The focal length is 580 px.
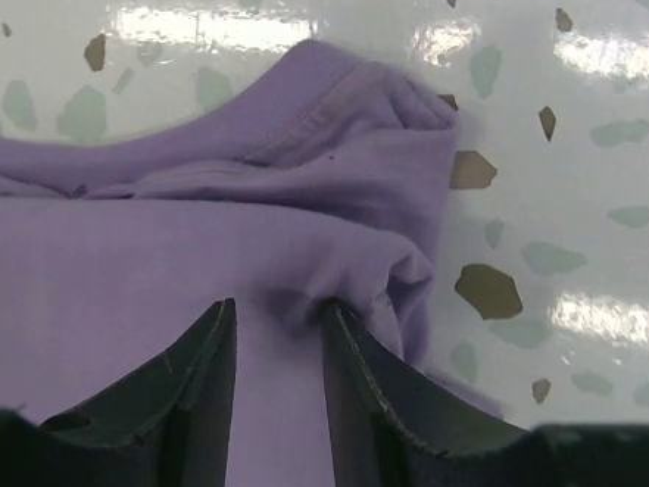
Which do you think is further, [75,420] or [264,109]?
[264,109]

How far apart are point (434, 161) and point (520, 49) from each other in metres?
0.037

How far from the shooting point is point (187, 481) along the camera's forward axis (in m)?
0.072

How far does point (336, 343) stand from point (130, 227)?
98 mm

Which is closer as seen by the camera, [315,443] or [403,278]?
[403,278]

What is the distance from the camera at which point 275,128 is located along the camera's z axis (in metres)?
0.178

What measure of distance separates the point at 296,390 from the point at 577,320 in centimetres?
8.9

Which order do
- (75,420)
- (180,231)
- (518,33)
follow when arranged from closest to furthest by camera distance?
1. (75,420)
2. (518,33)
3. (180,231)

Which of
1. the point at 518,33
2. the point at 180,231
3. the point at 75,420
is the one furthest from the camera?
the point at 180,231

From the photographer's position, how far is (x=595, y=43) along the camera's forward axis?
15.6cm

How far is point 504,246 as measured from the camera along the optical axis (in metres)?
0.177

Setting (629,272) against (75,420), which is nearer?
(75,420)

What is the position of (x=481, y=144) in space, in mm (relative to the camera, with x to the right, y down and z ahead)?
(45, -28, 170)

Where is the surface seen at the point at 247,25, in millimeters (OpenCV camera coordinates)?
(-24, -68, 178)

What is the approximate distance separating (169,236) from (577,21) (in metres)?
0.132

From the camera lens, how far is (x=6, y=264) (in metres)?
0.207

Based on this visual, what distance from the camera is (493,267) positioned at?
7.05 inches

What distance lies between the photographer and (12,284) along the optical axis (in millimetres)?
209

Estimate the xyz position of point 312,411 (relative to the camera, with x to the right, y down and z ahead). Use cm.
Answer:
(-0.4, 5.5, 19.0)

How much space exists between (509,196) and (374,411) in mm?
111

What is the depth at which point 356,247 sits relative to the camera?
0.537ft

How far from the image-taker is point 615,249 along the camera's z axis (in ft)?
0.555
